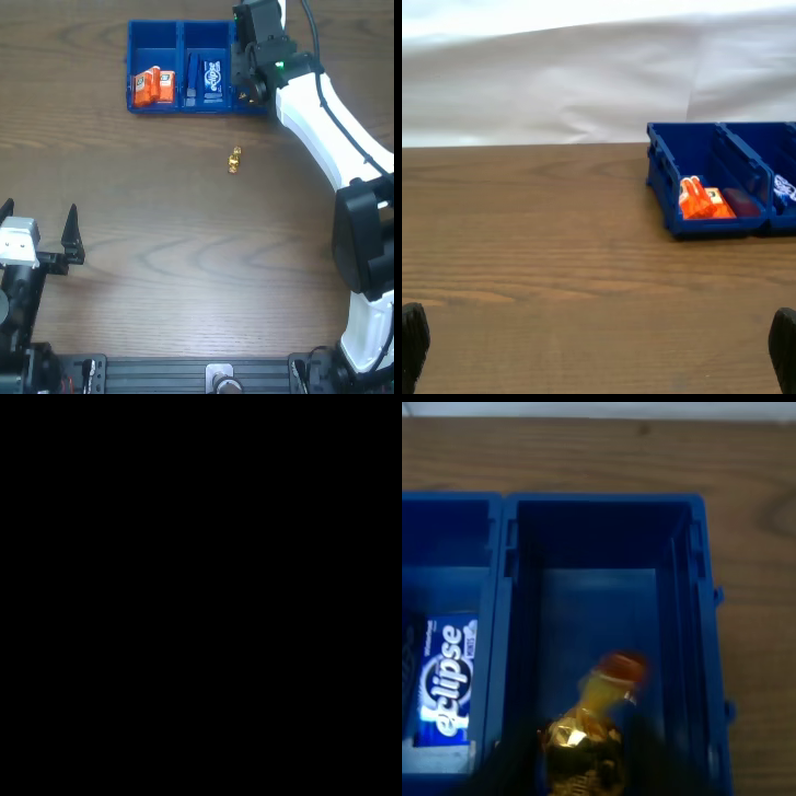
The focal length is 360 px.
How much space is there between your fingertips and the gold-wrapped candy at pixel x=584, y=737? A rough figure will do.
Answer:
15 mm
